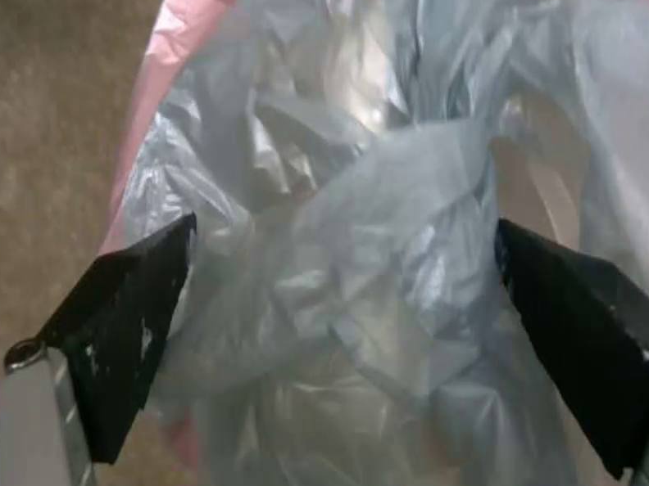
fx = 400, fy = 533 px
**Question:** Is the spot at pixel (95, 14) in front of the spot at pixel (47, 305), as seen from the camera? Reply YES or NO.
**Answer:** NO

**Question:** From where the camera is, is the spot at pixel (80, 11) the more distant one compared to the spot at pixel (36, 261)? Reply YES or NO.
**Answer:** YES

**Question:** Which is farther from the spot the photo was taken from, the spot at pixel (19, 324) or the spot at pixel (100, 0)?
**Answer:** the spot at pixel (100, 0)

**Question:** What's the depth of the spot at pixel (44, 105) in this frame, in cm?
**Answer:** 37.4 centimetres

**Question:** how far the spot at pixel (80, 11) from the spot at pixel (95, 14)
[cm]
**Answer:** 1.4 centimetres

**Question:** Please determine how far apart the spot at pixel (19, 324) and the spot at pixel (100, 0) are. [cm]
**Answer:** 25.9 centimetres

